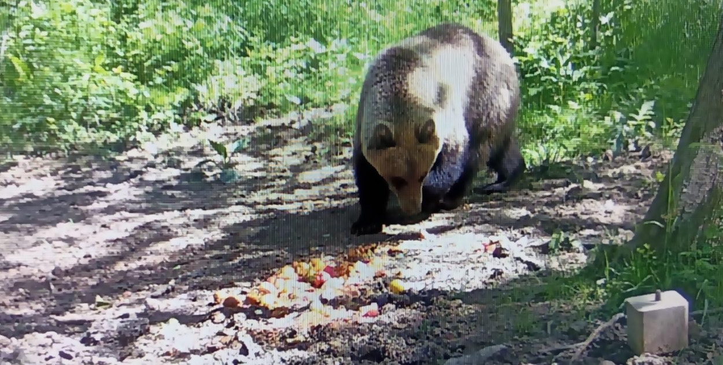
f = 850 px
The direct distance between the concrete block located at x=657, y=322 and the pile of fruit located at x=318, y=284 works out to one hundred fifty centimetres.
